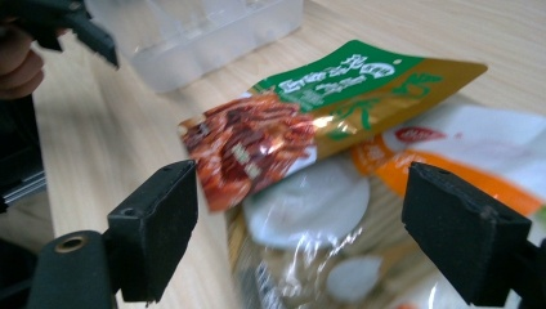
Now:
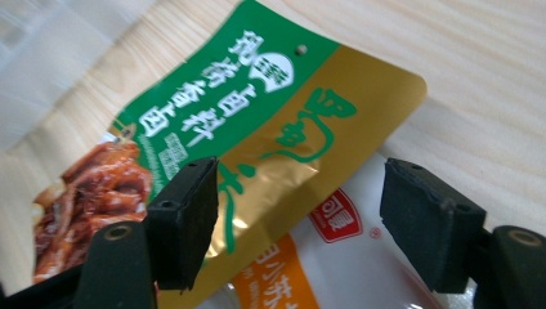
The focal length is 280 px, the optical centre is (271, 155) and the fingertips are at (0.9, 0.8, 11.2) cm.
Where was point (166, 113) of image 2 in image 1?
[299, 83]
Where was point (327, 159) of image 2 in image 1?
[426, 97]
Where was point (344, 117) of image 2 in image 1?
[435, 81]
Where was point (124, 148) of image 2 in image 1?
[267, 96]
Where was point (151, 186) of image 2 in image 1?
[299, 107]
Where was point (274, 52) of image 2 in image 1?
[377, 62]
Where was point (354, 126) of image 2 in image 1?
[443, 84]
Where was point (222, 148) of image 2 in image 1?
[348, 96]
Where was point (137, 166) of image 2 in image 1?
[282, 102]
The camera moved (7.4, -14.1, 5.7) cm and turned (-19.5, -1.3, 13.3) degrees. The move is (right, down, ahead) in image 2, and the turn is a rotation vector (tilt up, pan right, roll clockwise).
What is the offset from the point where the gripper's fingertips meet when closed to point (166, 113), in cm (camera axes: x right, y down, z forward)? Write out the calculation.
Match in image 1: (299, 83)
Lens distortion: small
With the camera's turn undone = (299, 83) rotated by (19.5, 1.3, -13.3) degrees = (278, -39)
Disparity in y = -39 - 113 = -152 px
Pixels from centre = -39 - 155 = -194 px
Depth = (focal length · move down - pixels from centre · move ahead) / disparity = (280 · (-14.1) - (-194) · 5.7) / (-152) = (-3948 - (-1105.8)) / (-152) = -2842.2 / (-152) = 18.7 cm
Right of the camera = (x - centre x) · depth / focal length = (166 - 271) · 18.7 / 280 = -7.0 cm
Down from the camera = (y - centre y) · depth / focal length = (113 - 155) · 18.7 / 280 = -2.8 cm
Offset = (right, down, depth) - fingertips = (-7.0, -2.8, 18.7) - (0.9, 0.8, 11.2) = (-7.9, -3.6, 7.5) cm
Between the fingers? no
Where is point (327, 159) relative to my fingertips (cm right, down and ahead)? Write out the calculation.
Match in image 1: (426, 97)
Lens distortion: small
With the camera's turn undone = (426, 97) rotated by (19.5, 1.3, -13.3) degrees = (429, -60)
Disparity in y = -60 - 159 = -219 px
Pixels from centre = -60 - 155 = -215 px
Depth = (focal length · move down - pixels from centre · move ahead) / disparity = (280 · (-14.1) - (-215) · 5.7) / (-219) = (-3948 - (-1225.5)) / (-219) = -2722.5 / (-219) = 12.4 cm
Right of the camera = (x - centre x) · depth / focal length = (327 - 271) · 12.4 / 280 = 2.5 cm
Down from the camera = (y - centre y) · depth / focal length = (159 - 155) · 12.4 / 280 = 0.2 cm
Offset = (right, down, depth) - fingertips = (2.5, 0.2, 12.4) - (0.9, 0.8, 11.2) = (1.6, -0.6, 1.2) cm
Between the fingers? maybe
